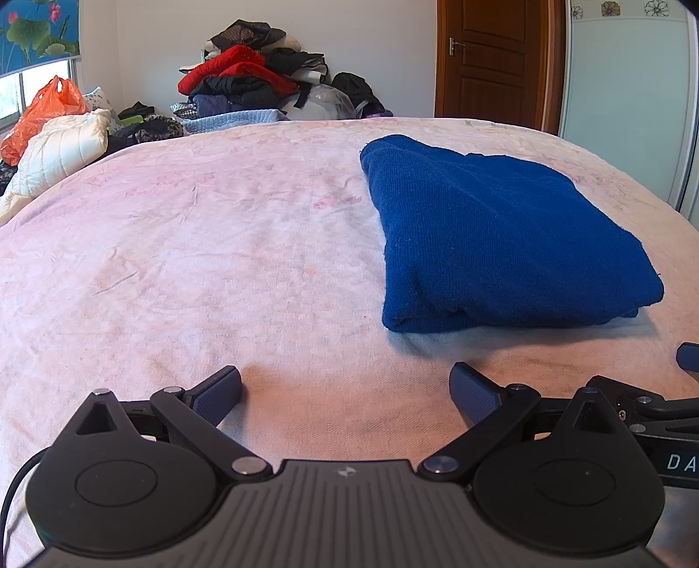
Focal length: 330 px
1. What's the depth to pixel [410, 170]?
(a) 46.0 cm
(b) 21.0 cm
b
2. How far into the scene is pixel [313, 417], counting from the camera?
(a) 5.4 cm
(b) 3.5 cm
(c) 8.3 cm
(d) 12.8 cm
d
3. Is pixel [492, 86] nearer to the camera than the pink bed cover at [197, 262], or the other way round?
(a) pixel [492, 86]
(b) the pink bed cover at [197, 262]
b
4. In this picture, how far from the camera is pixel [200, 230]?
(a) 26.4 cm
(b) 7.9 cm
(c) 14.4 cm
a
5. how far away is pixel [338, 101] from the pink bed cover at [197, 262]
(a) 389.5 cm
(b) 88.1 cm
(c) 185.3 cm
c
